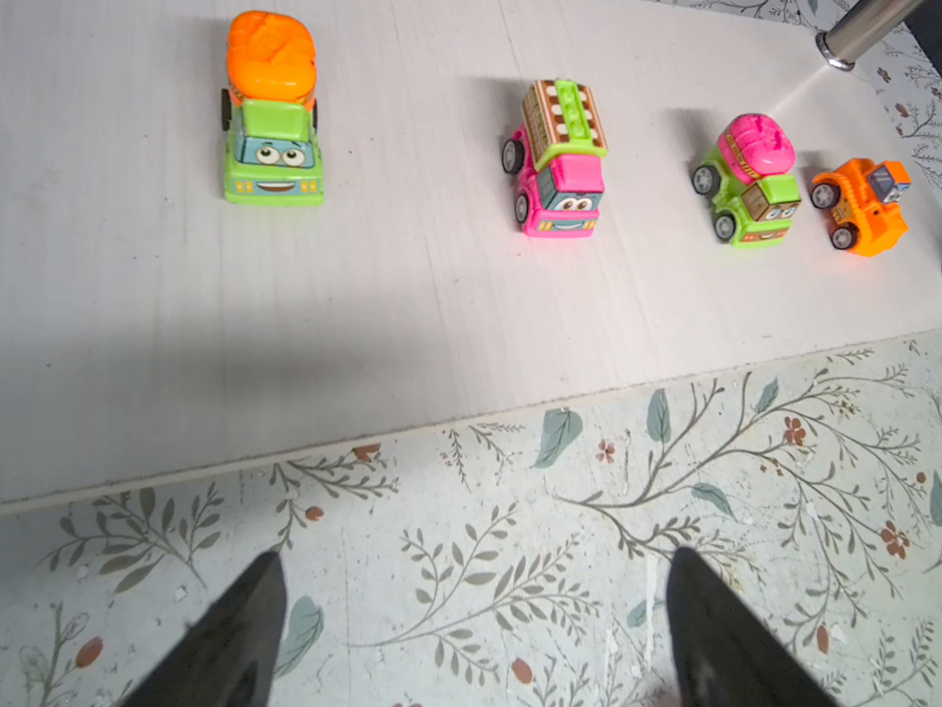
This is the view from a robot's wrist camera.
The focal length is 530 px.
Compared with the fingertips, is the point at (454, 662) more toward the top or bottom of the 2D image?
The point at (454, 662) is closer to the bottom edge than the fingertips.

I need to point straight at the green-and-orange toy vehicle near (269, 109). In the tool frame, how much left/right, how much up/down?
Move the gripper 59 mm to the left and 60 mm up.

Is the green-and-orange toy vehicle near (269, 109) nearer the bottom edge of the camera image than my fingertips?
No.

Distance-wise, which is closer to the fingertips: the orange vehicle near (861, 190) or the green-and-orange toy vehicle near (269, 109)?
The green-and-orange toy vehicle is the closer one.

